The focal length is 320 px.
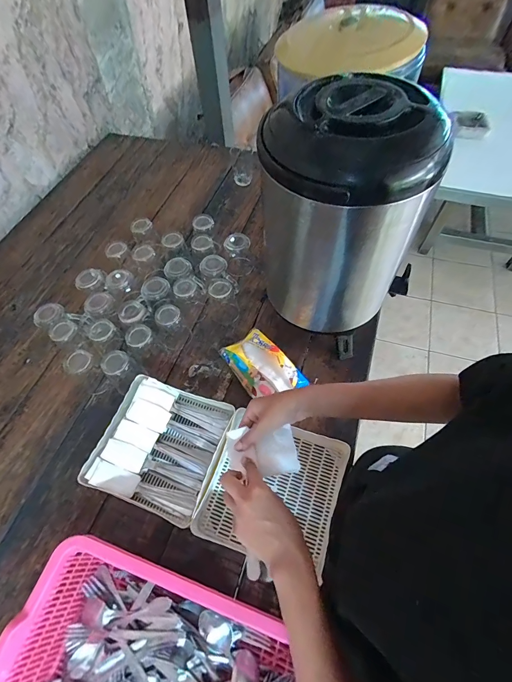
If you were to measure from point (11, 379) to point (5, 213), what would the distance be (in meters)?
0.57

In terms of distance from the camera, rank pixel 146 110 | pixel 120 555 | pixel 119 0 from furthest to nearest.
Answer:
pixel 146 110 > pixel 119 0 > pixel 120 555

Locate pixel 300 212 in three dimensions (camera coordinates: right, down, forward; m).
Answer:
(0.057, -0.167, 0.412)

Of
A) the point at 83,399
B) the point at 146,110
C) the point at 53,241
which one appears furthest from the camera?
the point at 146,110

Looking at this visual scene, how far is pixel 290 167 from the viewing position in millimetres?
380

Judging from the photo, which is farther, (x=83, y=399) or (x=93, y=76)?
(x=93, y=76)

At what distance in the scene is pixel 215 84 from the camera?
1009 millimetres

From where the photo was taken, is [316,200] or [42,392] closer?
[316,200]

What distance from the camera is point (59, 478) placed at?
599 mm

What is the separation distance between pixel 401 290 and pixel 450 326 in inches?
41.75

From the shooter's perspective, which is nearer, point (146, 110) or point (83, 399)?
point (83, 399)

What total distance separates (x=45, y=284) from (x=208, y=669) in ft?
2.79

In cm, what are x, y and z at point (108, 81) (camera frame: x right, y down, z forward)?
(-50.5, -89.0, 108.9)

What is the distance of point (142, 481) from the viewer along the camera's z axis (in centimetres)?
56.2

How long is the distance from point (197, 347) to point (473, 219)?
5.139 ft

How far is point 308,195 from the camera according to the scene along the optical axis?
0.38 metres

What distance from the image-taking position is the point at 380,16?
2.206ft

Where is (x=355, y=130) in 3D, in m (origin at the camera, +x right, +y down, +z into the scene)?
(0.114, -0.242, 0.365)

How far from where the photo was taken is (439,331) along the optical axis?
4.818 ft

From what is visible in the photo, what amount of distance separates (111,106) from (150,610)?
57.09 inches

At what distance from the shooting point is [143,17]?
118.1cm

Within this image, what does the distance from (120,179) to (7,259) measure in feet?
1.45

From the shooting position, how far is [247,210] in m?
0.99
